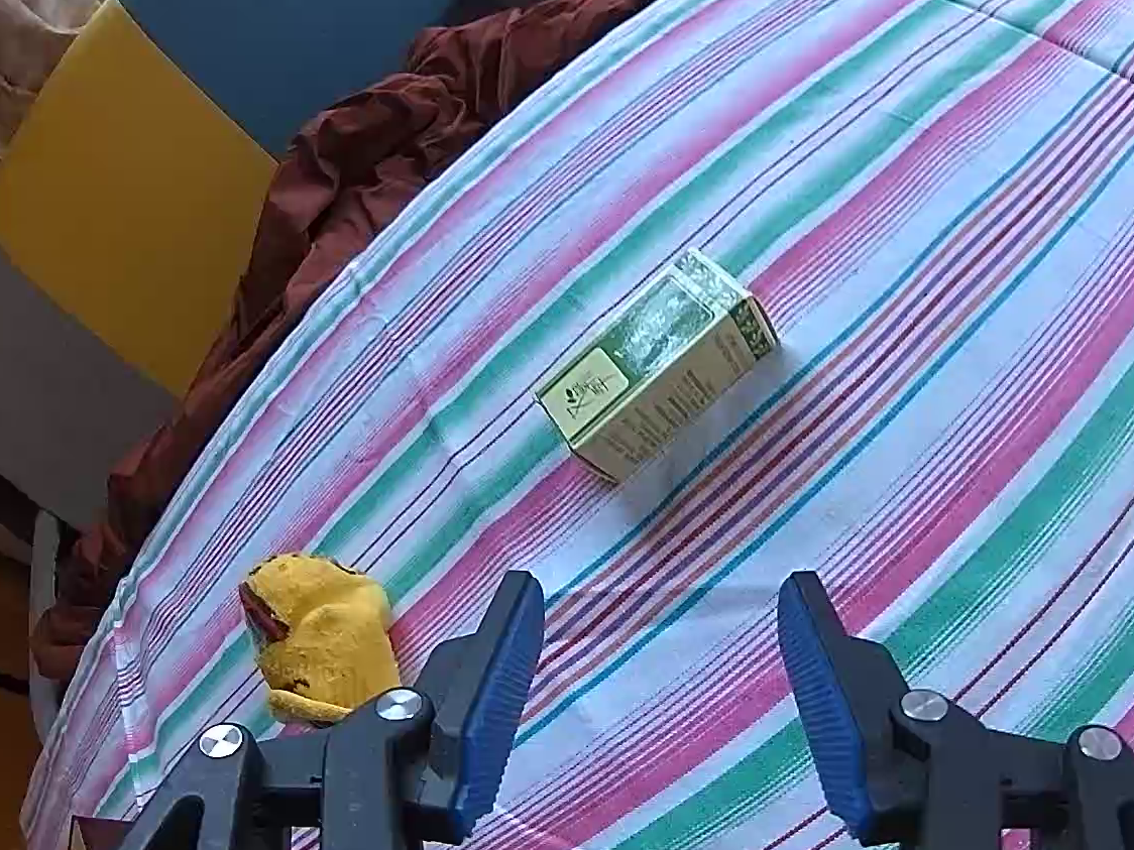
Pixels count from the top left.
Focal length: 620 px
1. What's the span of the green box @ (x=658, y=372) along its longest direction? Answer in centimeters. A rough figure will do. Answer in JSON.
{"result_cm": 7}
